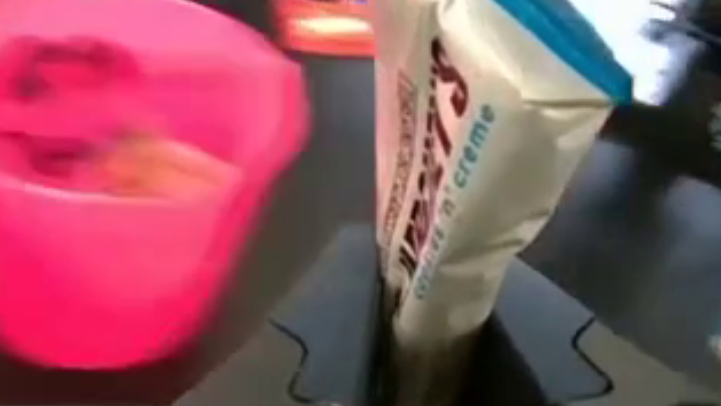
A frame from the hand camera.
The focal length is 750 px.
**Is the point at (272,143) set back farther from the camera than the point at (292,182)?**
no

**How far is the point at (412,209) away from the point at (508,361) (millimeters)?**
18 mm

**Compare the point at (508,361) with the point at (28,239): which one is closer to the camera?**
the point at (508,361)

**Where along the depth axis is the point at (412,209), counting from the camera (millimeters)?**
78 mm

**what is distance of the point at (708,329) to the camera
Use millimeters.**
441 mm

**What's the depth of the point at (258,235) in this frame (millimeters)?**
399 mm

**How much distance lies between the point at (272,143) and the point at (708,329), point to point (millimeters)?**
297 mm

